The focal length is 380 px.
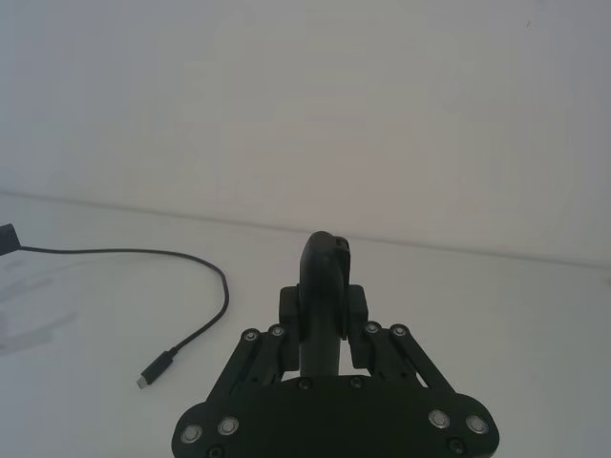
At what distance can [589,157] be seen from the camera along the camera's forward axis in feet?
1.42

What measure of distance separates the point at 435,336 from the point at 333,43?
1.166 feet

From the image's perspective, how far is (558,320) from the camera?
0.37m

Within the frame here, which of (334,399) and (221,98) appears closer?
(334,399)

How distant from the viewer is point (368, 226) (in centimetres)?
55.6

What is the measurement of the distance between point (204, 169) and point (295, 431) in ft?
1.78

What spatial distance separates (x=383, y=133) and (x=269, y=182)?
18.5cm

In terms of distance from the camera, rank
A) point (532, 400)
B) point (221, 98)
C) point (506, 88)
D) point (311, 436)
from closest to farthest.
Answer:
point (311, 436)
point (532, 400)
point (506, 88)
point (221, 98)

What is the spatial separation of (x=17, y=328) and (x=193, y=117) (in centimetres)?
34.7

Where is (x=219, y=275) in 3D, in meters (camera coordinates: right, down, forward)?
(-0.100, 0.055, 0.448)

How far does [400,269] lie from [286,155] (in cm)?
22.7

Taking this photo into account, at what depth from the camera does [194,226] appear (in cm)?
56.9

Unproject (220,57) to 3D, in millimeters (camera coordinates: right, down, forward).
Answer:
(-113, -232, 505)

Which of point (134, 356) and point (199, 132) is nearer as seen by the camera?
point (134, 356)

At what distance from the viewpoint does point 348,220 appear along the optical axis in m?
0.56

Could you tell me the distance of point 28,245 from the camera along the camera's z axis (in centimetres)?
53.1

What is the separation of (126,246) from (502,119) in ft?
1.69

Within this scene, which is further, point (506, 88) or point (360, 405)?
point (506, 88)

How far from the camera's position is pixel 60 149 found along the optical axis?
0.66 m

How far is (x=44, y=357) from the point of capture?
0.34 metres

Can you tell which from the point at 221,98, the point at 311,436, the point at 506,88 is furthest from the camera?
the point at 221,98

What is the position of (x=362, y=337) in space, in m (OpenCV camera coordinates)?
(0.024, 0.044, 0.151)

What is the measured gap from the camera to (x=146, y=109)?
57.5cm
